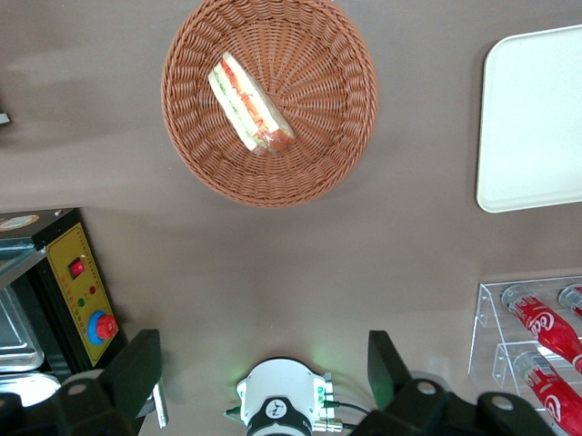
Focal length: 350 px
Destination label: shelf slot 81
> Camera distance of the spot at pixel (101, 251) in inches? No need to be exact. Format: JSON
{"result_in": 25}
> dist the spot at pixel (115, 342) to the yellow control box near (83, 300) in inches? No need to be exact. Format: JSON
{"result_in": 6}
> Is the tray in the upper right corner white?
Yes, the tray in the upper right corner is white.
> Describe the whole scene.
A grey surface is seen from above, with a wrapped sandwich in a round wicker basket near the top and a white tray at the upper right. A black machine with a yellow control panel sits on the left, and red-labelled bottles lie in a clear holder on the right. Black gripper parts and a white robot component show along the bottom edge.
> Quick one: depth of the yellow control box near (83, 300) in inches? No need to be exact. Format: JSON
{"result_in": 23}
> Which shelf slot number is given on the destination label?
The destination label gives shelf slot 81.
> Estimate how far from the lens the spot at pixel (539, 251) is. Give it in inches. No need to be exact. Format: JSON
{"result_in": 25}
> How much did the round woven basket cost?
Can't tell from the photo.
